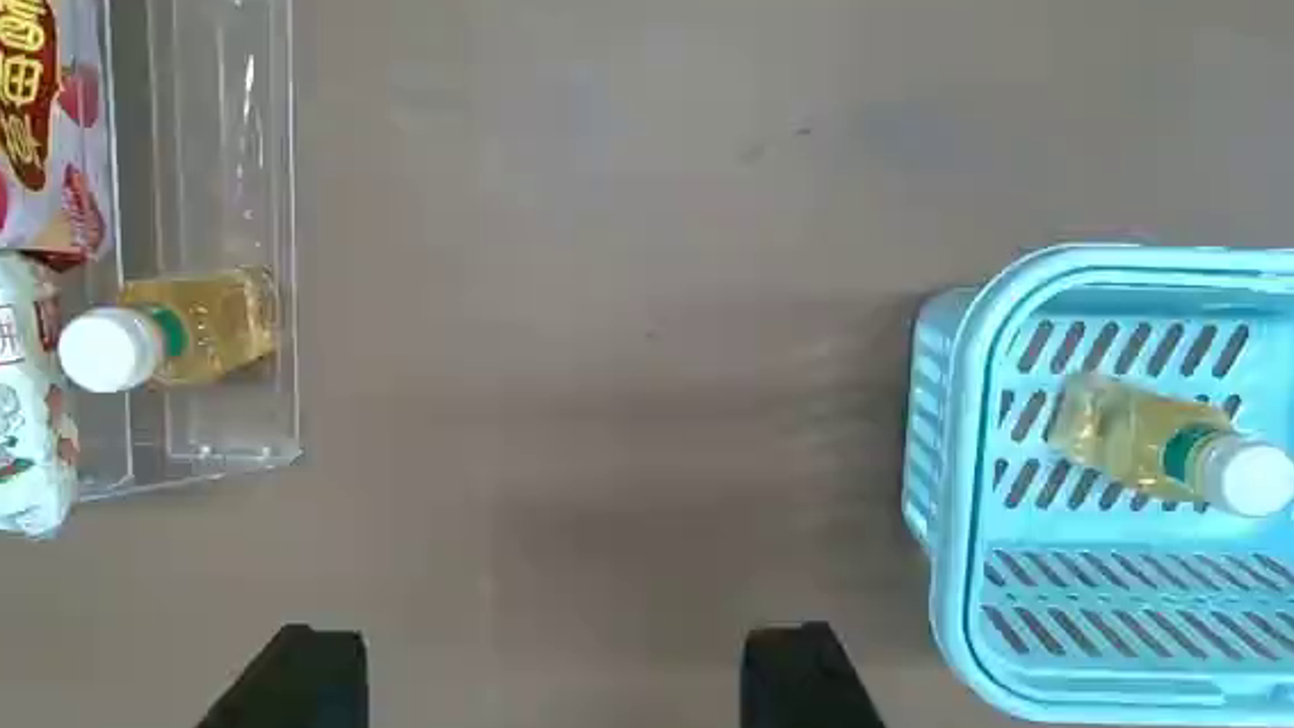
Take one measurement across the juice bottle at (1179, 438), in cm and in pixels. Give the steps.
True size ≈ 5.5 cm
Edge pixels: (1163, 498), (1189, 403)
Size in the image = √((1189 − 1163)² + (498 − 403)²) = 98 px
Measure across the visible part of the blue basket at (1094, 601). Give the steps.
True size ≈ 23.1 cm
Edge pixels: (1121, 247), (1121, 722)
Size in the image = 722 − 247 = 475 px
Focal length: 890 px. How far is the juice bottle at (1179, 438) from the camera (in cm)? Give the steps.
Depth = focal length × true size ÷ size in the image = 890 × 5.5 ÷ 98 = 49.9 cm
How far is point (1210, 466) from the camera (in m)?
0.444
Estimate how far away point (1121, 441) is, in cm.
50.8
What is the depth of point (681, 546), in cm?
60.7
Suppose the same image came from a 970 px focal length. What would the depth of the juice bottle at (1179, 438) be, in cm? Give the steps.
Depth = focal length × true size ÷ size in the image = 970 × 5.5 ÷ 98 = 54.4 cm
